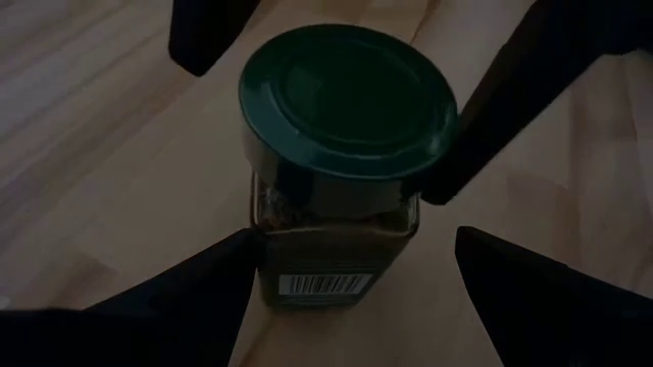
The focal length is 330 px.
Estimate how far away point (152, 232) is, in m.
0.154
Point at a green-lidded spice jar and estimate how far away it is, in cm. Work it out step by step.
Position in the image: (348, 102)
Edges: (255, 172), (442, 154)
Apparent size = sqrt((442 - 255)^2 + (172 - 154)^2) = 188 px
True size: about 3.7 cm
Depth = focal length * true size / apparent size = 330 * 3.7 / 188 = 6.5 cm
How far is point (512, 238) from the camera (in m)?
0.181
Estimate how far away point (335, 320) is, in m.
0.144
